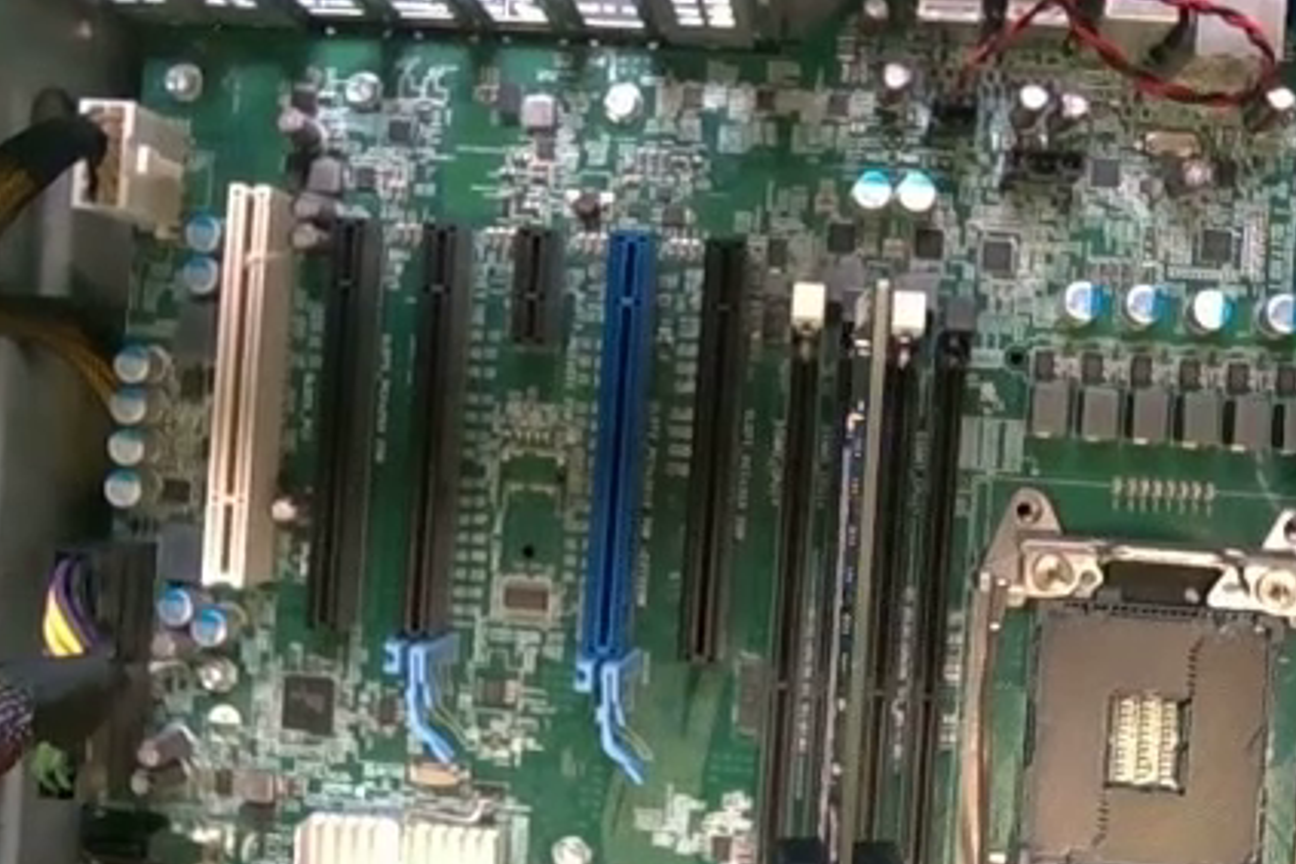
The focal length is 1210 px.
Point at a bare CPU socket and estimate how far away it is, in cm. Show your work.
Pixel: (1147, 730)
Edge pixels: (1034, 741), (1264, 755)
Size in the image = √((1264 - 1034)² + (755 - 741)²) = 230 px
Physical size ≈ 4.9 cm
Distance from the camera = focal length · physical size / size in the image = 1210 · 4.9 / 230 = 25.8 cm
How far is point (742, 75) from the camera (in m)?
0.27
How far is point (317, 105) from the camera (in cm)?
27.0
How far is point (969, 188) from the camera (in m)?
0.26
